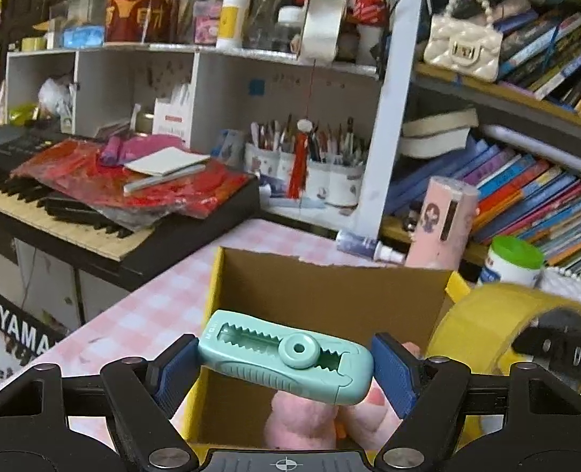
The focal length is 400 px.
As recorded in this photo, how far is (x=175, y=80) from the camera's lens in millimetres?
1049

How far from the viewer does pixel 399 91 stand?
58.6cm

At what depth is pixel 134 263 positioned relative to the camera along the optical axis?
0.51m

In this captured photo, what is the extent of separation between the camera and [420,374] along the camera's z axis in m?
0.10

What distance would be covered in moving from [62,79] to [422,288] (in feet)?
4.03

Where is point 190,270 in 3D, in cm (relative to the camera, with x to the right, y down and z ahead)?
(-13.6, 4.7, 53.2)

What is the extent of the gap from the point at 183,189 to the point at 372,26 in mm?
463

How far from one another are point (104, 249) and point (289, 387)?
47.2 centimetres

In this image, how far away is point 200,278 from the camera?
1.709 feet

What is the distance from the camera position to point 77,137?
2.834 feet

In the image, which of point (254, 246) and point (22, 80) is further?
point (22, 80)

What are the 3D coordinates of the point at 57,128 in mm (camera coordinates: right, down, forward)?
(-695, -325, 1019)

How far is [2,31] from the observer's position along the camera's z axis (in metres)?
1.27

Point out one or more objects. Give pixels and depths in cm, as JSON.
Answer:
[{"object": "pink plush toy", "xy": [303, 421], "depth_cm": 23.7}, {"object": "mint green utility knife", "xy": [287, 357], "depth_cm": 13.4}, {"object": "tape roll", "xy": [496, 314], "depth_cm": 15.4}, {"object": "keyboard piano", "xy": [35, 196], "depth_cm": 63.4}, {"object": "open yellow cardboard box", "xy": [331, 292], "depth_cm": 37.9}]

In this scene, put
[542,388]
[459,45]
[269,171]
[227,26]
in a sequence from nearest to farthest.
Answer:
[542,388] < [459,45] < [227,26] < [269,171]

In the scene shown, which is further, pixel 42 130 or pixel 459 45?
pixel 42 130

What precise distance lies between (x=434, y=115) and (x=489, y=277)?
319 mm

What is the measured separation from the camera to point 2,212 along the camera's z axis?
590 millimetres
